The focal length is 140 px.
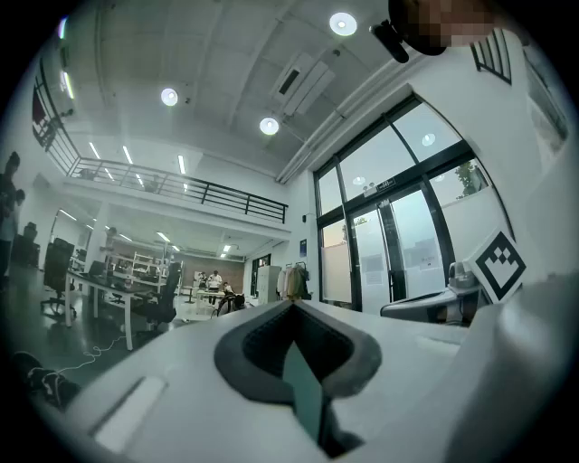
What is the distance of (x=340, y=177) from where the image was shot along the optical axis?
10.241 ft

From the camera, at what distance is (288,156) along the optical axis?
466.2 cm

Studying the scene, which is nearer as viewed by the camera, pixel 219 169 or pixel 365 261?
pixel 365 261

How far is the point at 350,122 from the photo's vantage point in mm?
2589

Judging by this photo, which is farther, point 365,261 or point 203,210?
point 203,210

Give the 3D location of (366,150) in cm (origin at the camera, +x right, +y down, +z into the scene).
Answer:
(171.0, -185.1, 257.1)

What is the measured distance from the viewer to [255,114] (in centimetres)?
323.1

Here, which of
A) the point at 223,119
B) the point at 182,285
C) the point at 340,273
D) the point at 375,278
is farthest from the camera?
the point at 182,285

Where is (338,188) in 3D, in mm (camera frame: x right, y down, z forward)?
(1189, -1093, 3199)

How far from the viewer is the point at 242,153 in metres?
4.150

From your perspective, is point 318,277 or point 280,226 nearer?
point 318,277

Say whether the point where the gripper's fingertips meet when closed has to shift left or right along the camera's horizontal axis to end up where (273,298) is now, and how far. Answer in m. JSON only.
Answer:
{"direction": "left", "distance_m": 0.529}

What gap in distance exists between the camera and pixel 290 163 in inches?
155.96

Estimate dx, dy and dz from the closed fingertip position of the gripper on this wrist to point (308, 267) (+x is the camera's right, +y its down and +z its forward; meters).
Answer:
(0.394, 0.770, 3.025)

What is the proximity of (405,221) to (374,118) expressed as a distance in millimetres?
2484

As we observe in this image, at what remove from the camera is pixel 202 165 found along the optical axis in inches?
139.83

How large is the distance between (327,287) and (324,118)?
4.399 meters

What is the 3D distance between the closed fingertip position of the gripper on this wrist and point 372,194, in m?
2.709

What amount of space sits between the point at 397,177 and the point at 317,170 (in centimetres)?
260.8

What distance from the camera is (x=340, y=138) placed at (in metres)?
2.936

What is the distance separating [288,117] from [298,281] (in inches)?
165.81

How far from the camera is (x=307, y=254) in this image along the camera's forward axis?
3.248 meters

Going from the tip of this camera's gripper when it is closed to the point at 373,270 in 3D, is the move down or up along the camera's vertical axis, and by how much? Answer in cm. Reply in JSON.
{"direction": "down", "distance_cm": 60.6}

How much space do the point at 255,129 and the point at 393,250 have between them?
4.920m

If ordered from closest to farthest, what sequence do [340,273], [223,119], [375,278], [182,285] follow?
1. [375,278]
2. [340,273]
3. [223,119]
4. [182,285]

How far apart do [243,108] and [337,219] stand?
4.136 metres

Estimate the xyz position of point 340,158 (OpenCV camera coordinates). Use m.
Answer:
(1.340, -1.996, 3.301)
